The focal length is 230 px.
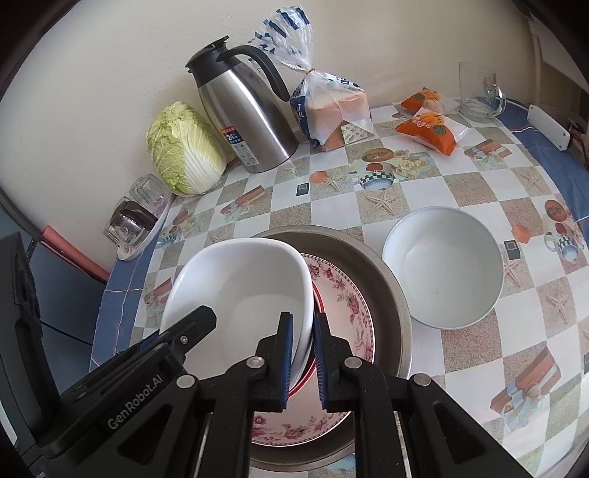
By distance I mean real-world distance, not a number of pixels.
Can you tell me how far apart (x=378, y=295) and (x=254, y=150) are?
0.343 meters

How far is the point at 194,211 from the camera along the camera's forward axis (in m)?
0.453

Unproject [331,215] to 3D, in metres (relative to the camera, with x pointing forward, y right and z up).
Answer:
(0.298, 0.045, 0.059)

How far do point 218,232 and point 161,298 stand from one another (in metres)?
0.167

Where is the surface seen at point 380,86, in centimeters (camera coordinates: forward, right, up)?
(36.5, 17.9, 37.8)

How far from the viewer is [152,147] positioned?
33.2 centimetres

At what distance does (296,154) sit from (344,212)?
0.194 meters

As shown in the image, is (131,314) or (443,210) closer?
(443,210)

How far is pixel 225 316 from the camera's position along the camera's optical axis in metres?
0.172

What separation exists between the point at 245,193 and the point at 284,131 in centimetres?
14.1

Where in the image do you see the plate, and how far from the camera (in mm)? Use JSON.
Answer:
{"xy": [346, 305], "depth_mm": 189}

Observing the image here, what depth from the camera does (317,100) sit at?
0.934 feet

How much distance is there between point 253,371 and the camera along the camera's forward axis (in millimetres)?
73

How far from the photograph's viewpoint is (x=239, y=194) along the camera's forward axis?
410 mm

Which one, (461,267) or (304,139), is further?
(304,139)

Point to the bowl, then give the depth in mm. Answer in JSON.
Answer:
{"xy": [250, 283], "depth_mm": 172}

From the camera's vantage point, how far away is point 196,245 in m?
0.387

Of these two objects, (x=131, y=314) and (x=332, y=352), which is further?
(x=131, y=314)

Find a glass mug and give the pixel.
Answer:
[479, 92]

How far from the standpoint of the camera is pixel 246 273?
168 mm
